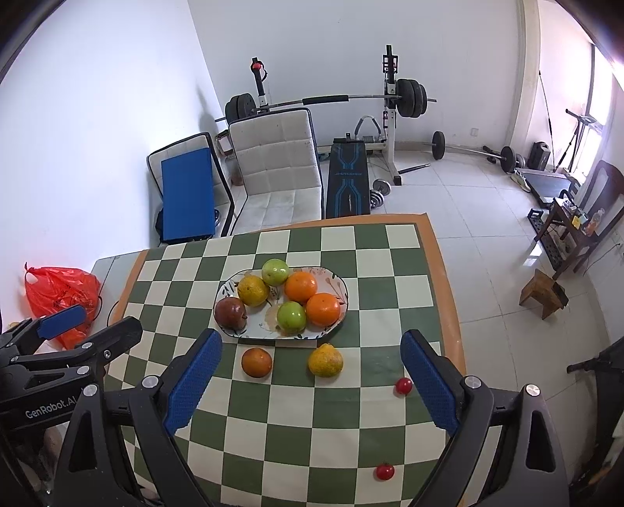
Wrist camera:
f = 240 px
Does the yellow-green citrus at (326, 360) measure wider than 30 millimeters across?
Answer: Yes.
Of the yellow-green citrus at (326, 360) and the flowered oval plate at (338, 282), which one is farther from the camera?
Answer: The flowered oval plate.
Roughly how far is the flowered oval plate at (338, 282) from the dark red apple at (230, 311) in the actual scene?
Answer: ~217 millimeters.
